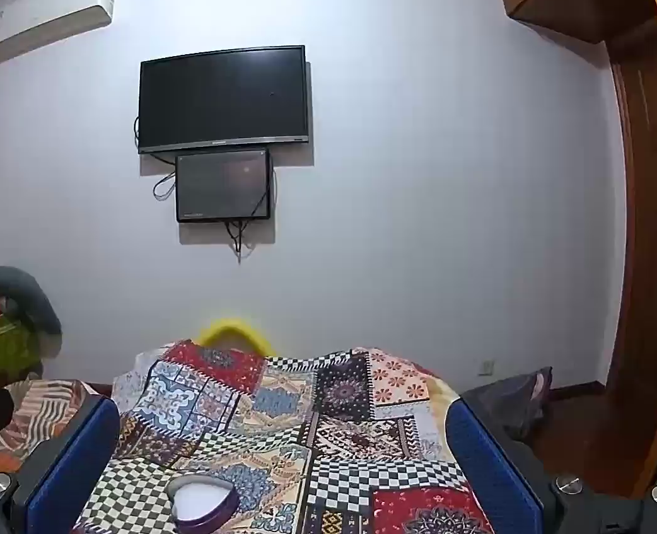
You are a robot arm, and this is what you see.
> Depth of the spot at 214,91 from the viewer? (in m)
1.45
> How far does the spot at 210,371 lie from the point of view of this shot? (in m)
0.89
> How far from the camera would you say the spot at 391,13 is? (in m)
1.53
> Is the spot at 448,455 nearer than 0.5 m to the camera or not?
no
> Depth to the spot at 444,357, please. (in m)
1.75
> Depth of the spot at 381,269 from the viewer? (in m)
1.67
